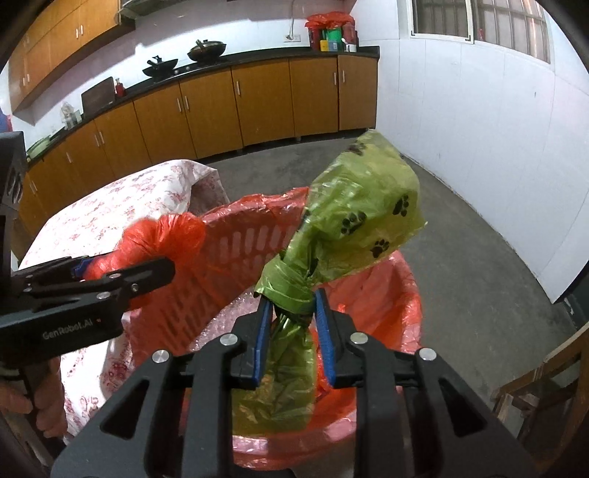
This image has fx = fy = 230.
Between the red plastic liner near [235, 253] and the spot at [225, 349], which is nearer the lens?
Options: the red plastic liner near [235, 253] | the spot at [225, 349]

the spot at [225, 349]

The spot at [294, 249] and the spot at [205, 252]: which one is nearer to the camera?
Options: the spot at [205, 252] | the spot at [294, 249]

the spot at [294, 249]

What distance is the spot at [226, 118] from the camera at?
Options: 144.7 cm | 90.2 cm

144.7 cm

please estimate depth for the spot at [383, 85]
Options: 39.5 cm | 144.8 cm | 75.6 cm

144.8 cm

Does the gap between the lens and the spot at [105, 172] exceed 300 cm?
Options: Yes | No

No

